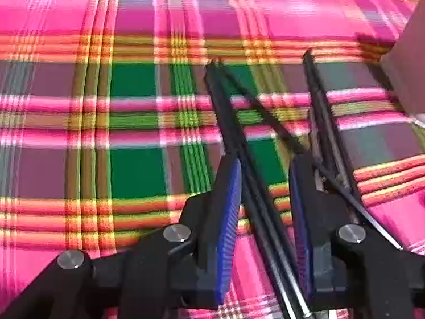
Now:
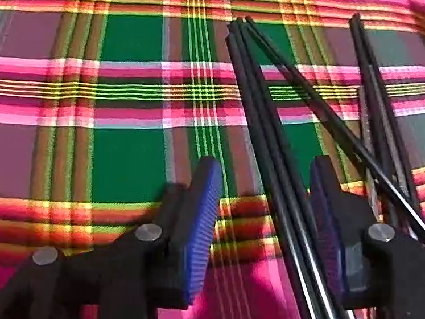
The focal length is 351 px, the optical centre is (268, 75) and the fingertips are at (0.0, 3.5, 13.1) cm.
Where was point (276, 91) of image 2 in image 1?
[242, 116]
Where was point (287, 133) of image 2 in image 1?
[252, 148]
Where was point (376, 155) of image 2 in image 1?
[323, 161]
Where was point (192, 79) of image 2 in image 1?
[179, 109]
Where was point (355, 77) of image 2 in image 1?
[306, 101]
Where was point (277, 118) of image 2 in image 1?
[244, 137]
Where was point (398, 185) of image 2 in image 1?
[342, 183]
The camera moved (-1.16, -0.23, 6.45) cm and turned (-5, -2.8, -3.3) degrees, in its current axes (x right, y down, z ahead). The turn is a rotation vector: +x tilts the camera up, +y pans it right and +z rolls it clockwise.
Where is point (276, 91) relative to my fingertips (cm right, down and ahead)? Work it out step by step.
Match in image 1: (242, 116)
Lens distortion: small
With the camera's turn undone = (242, 116) rotated by (5, 2.8, 3.3) degrees = (258, 84)
Disparity in x = 258 - 276 = -18 px
Pixels from centre = 258 - 268 = -10 px
Depth = (focal length × move right - pixels from centre × move ahead) / disparity = (351 × (-1.16) - (-10) × 6.45) / (-18) = (-407.16 - (-64.5)) / (-18) = -342.66 / (-18) = 19.0 cm
Right of the camera = (x - centre x) × depth / focal length = (276 - 268) × 19.0 / 351 = 0.4 cm
Down from the camera = (y - centre y) × depth / focal length = (91 - 75) × 19.0 / 351 = 0.9 cm
From the fingertips = (right, down, depth) - fingertips = (0.4, 0.9, 19.0) - (0.0, 3.5, 13.1) = (0.4, -2.6, 5.9) cm
Would the fingertips close on that exact spot? no
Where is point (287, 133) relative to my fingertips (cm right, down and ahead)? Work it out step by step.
Match in image 1: (252, 148)
Lens distortion: small
With the camera's turn undone = (252, 148) rotated by (5, 2.8, 3.3) degrees = (266, 116)
Disparity in x = 266 - 287 = -21 px
Pixels from centre = 266 - 268 = -2 px
Depth = (focal length × move right - pixels from centre × move ahead) / disparity = (351 × (-1.16) - (-2) × 6.45) / (-21) = (-407.16 - (-12.9)) / (-21) = -394.26 / (-21) = 18.8 cm
Right of the camera = (x - centre x) × depth / focal length = (287 - 268) × 18.8 / 351 = 1.0 cm
Down from the camera = (y - centre y) × depth / focal length = (133 - 75) × 18.8 / 351 = 3.1 cm
From the fingertips = (right, down, depth) - fingertips = (1.0, 3.1, 18.8) - (0.0, 3.5, 13.1) = (1.0, -0.4, 5.7) cm
Would the fingertips close on that exact spot? no
